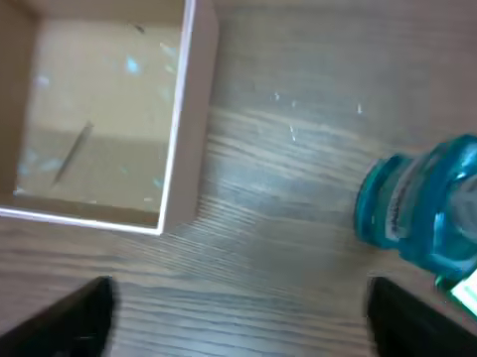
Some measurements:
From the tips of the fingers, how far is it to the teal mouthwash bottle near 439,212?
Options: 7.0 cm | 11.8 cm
11.8 cm
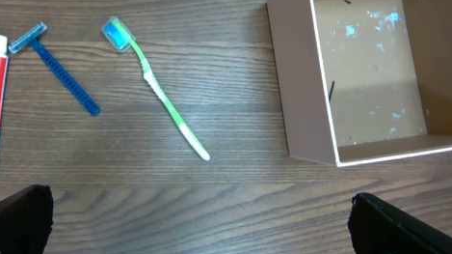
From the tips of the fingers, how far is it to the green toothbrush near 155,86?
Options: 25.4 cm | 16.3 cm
25.4 cm
